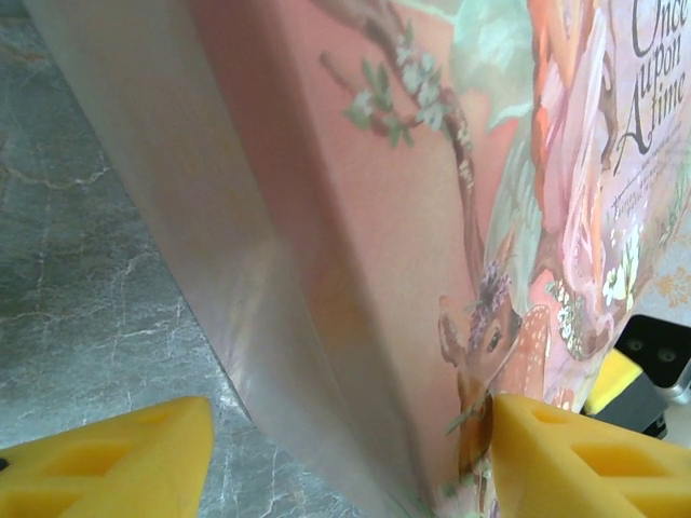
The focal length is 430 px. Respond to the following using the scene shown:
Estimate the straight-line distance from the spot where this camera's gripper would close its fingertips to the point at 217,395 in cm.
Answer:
6.4

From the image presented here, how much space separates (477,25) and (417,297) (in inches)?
1.71

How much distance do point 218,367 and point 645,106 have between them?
160 mm

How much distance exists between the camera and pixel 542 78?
3.26 inches

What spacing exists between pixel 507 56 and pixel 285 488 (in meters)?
0.168

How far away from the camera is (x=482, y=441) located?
0.297 feet

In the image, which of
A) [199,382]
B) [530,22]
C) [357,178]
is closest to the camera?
[357,178]

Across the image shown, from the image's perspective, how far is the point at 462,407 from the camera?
8.2cm

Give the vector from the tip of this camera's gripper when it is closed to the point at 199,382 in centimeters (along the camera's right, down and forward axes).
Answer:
(-4.6, 0.5, 4.2)

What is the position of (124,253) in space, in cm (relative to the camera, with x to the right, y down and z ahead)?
(-5.8, -0.2, 11.4)

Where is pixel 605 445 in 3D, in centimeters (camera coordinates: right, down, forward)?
(4.4, 3.1, 7.0)

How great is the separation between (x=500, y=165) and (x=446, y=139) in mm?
17

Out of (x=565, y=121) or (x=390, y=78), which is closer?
(x=390, y=78)

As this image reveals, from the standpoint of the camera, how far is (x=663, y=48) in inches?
5.25

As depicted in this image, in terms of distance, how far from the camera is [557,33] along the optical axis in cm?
8.4

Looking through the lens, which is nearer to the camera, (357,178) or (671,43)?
(357,178)

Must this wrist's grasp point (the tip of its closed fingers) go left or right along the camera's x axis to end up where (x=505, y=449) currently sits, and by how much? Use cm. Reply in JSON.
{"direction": "right", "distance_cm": 3.0}

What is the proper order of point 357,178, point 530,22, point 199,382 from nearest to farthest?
point 357,178 < point 530,22 < point 199,382

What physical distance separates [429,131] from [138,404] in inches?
4.41

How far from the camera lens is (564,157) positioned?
97mm

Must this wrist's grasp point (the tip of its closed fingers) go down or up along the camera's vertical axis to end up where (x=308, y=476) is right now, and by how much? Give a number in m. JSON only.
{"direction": "down", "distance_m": 0.056}

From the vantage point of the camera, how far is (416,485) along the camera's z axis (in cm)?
7.8

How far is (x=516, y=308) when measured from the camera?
9.3cm

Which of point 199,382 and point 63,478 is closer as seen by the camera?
point 63,478

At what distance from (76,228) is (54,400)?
0.045 metres

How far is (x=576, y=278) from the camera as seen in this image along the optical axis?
0.116 m

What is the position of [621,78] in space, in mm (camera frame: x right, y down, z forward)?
(76, -49, 113)
